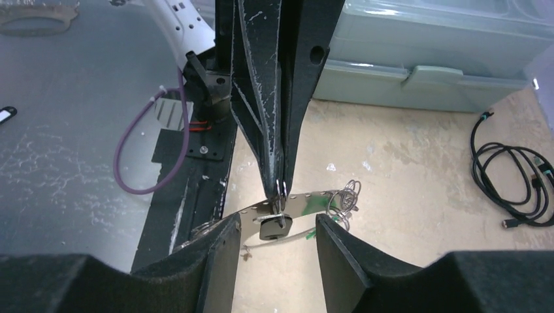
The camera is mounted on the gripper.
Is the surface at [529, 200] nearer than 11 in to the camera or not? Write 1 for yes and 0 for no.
0
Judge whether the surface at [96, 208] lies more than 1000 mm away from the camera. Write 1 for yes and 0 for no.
0
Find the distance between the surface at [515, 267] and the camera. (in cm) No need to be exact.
The camera is 3 cm from the surface at [515, 267].
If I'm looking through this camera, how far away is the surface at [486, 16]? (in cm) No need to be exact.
43 cm.
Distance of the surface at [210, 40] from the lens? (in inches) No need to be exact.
The depth is 16 in.
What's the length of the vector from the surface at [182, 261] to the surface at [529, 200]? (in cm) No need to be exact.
Estimated: 70 cm.
